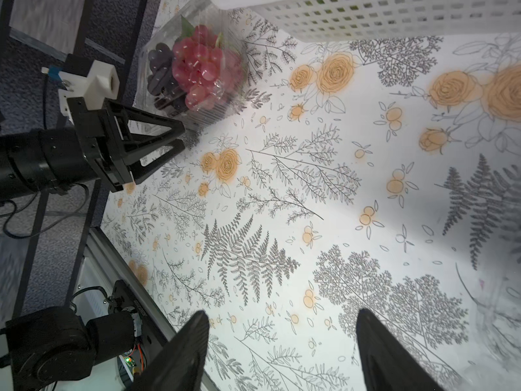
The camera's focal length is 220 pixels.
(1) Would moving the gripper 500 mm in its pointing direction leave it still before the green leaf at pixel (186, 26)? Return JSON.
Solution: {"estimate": false}
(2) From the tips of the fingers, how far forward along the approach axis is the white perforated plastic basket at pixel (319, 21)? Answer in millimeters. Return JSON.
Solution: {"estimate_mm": 180}
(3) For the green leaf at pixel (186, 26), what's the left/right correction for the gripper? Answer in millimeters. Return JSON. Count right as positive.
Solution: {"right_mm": -123}
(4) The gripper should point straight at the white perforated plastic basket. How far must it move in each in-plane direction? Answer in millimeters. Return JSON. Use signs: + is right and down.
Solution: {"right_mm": 34, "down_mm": -132}
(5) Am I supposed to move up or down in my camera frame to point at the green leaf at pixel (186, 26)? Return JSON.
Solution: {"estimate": "up"}
